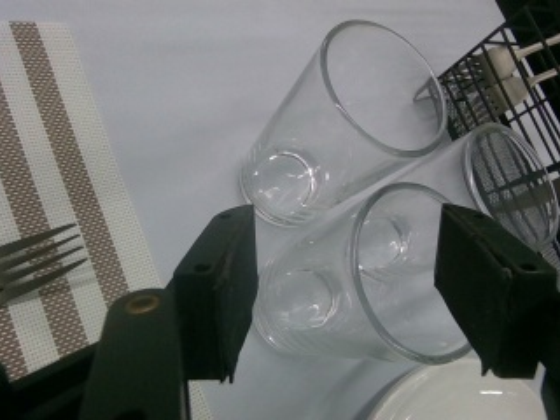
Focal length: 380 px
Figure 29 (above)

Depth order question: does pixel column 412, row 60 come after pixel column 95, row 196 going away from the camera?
No

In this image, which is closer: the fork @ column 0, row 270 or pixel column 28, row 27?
The fork @ column 0, row 270

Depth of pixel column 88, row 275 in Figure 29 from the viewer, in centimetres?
Approximately 18.5 cm

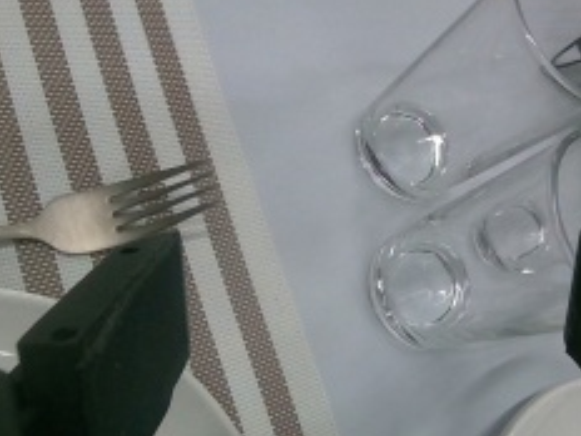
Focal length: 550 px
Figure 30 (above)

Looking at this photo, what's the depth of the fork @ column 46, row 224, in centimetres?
Approximately 19.8 cm

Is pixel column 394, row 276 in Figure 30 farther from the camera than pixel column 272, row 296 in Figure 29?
Yes

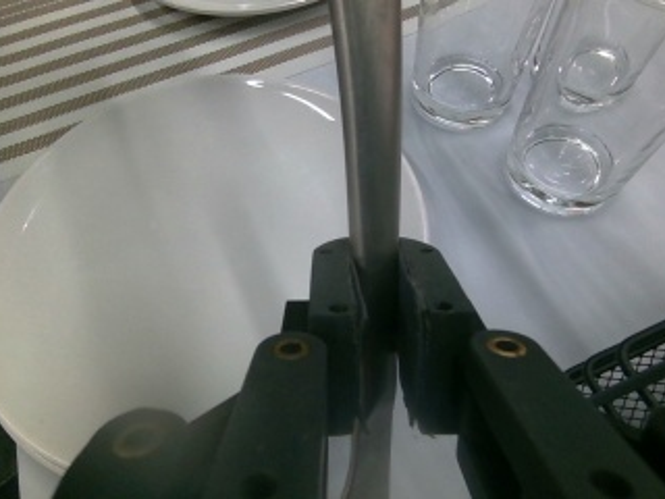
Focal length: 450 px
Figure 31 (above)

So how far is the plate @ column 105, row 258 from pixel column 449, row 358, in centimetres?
Approximately 19.0 cm

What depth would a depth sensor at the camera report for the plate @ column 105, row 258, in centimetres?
Approximately 21.4 cm

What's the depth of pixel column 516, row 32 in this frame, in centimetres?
Approximately 20.2 cm

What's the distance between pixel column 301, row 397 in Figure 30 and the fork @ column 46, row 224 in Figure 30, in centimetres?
Approximately 11.7 cm

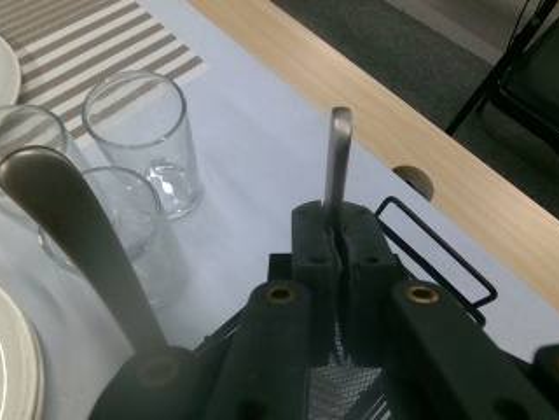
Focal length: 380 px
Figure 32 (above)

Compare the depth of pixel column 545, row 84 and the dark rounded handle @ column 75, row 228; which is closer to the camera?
The dark rounded handle @ column 75, row 228

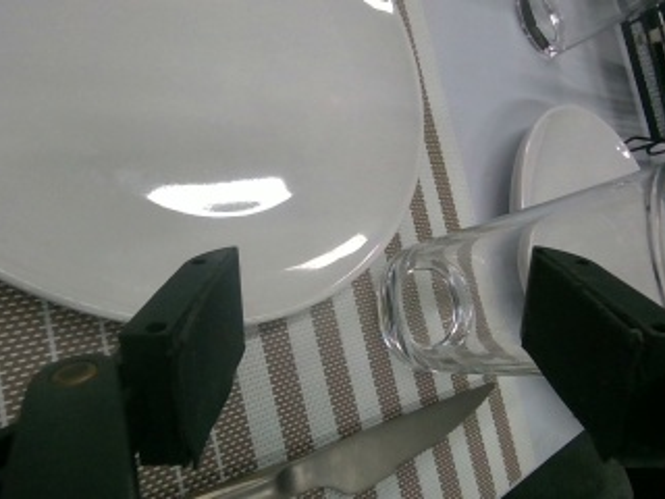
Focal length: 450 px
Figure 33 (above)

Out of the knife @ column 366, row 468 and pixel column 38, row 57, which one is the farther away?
The knife @ column 366, row 468

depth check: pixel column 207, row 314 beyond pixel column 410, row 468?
No

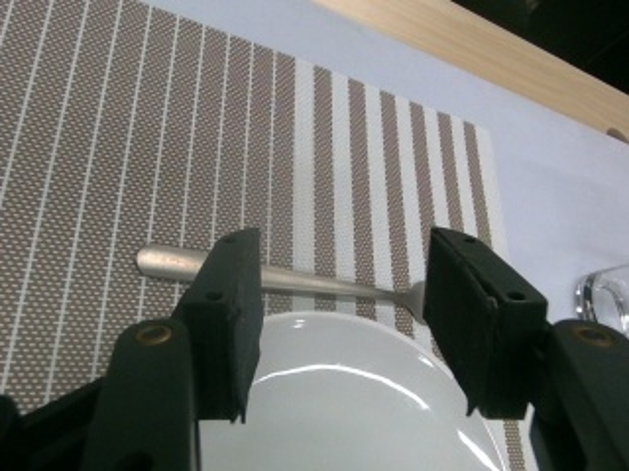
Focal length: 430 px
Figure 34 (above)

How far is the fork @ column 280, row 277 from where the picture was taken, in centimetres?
Approximately 18.9 cm

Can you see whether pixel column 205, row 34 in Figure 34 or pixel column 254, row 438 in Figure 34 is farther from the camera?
Pixel column 205, row 34 in Figure 34

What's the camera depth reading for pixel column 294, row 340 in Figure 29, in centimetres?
Approximately 18.8 cm

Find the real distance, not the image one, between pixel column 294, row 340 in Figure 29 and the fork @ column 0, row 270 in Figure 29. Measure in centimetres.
Approximately 13.3 cm

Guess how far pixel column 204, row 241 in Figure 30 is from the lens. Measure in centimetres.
Approximately 22.2 cm

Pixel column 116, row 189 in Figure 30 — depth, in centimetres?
Approximately 21.1 cm

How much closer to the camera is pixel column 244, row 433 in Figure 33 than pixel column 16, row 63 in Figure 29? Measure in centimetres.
5.2 cm

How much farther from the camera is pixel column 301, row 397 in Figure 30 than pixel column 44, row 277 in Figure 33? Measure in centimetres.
10.7 cm

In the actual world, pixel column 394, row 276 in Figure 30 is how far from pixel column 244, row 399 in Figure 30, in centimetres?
Approximately 8.0 cm

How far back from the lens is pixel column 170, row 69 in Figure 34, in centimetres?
Approximately 19.5 cm

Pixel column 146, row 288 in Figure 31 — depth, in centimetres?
Approximately 20.7 cm

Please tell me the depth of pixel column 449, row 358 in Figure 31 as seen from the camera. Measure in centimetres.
Approximately 7.3 cm

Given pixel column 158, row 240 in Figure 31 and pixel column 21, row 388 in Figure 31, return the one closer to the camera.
Pixel column 21, row 388 in Figure 31

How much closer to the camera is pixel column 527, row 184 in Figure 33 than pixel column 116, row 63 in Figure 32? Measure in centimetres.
15.5 cm

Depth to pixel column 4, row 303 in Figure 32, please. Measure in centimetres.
Approximately 26.7 cm

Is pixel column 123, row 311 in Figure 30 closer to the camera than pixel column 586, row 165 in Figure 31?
Yes

